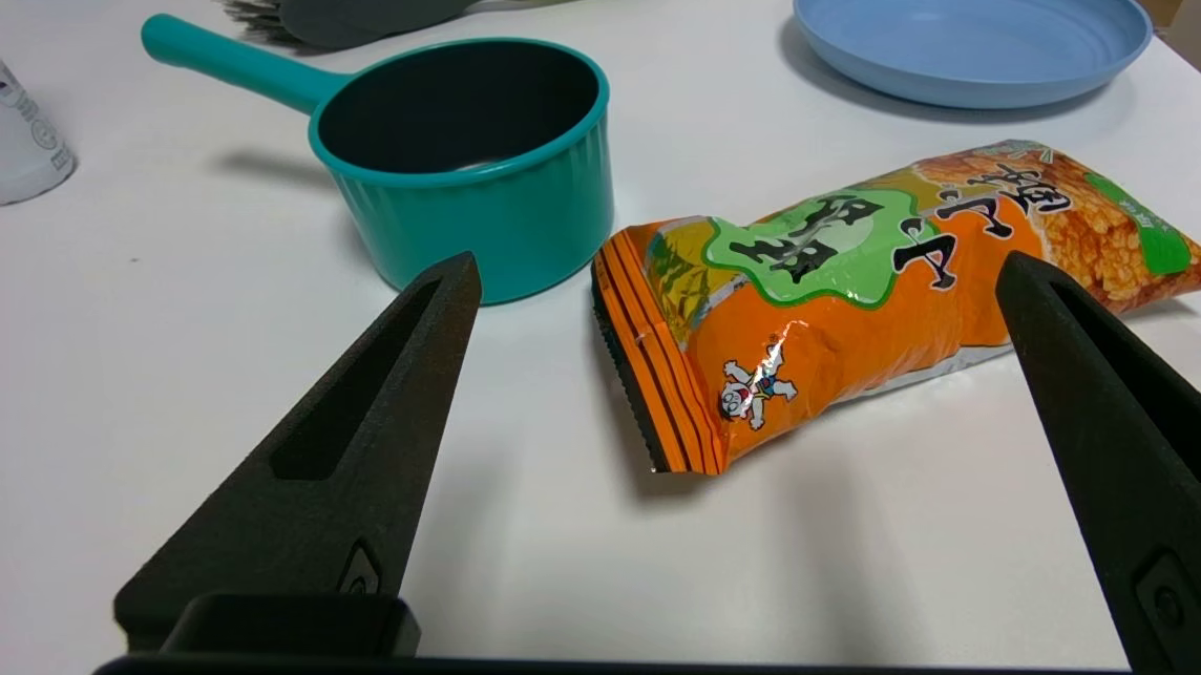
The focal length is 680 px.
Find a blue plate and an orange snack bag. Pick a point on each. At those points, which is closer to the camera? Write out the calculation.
Blue plate: at (971, 24), depth ≈ 44.0 cm
Orange snack bag: at (892, 266), depth ≈ 19.5 cm
Comparison: 19.5 < 44.0
Closer to the camera: orange snack bag
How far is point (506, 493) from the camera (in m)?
0.208
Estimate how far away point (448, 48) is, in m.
0.296
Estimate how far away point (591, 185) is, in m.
0.258
